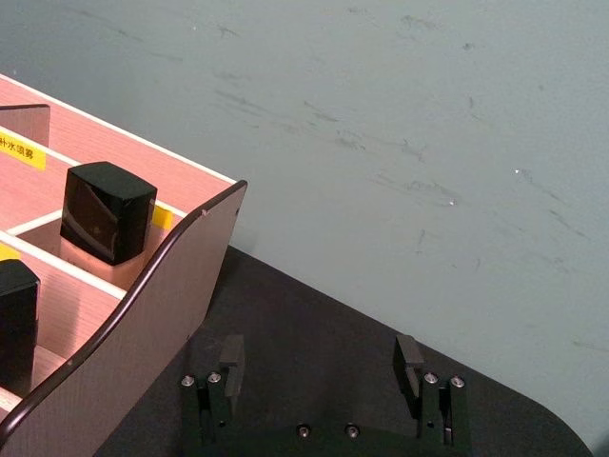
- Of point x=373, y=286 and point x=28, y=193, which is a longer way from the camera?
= point x=373, y=286
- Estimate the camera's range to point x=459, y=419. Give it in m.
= 0.121
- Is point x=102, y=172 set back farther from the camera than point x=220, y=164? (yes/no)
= No.
